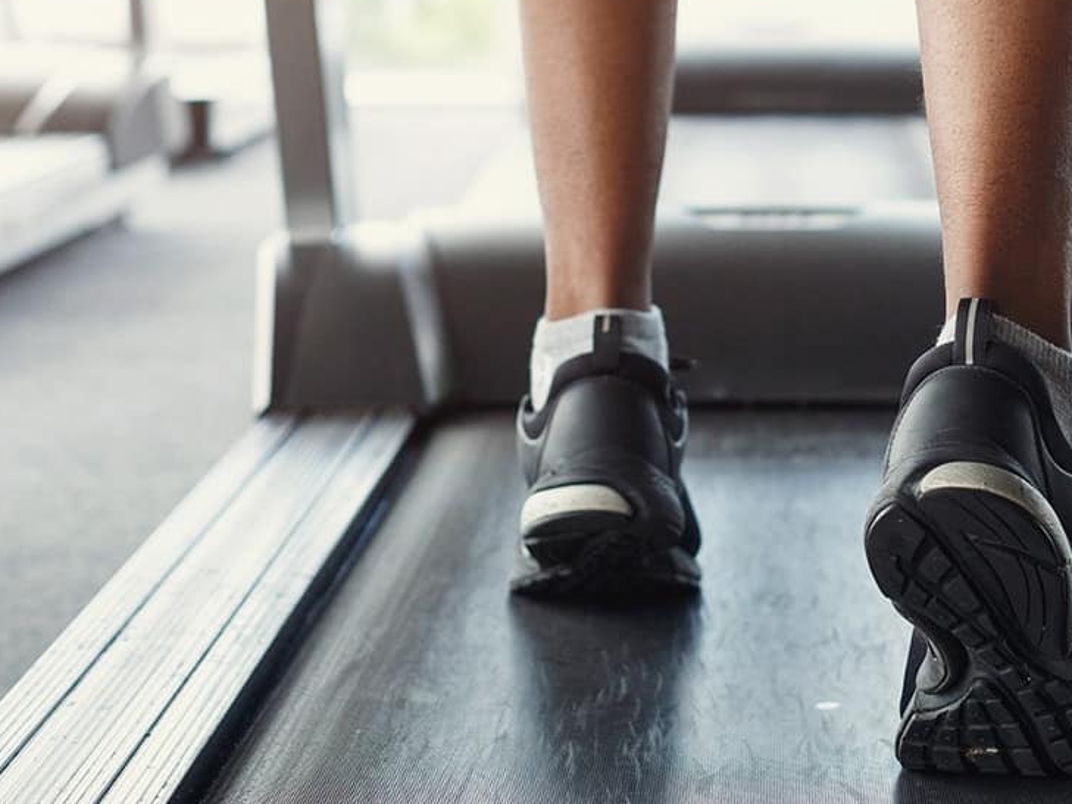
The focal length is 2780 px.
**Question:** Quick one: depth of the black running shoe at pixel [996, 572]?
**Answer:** 116.2 cm

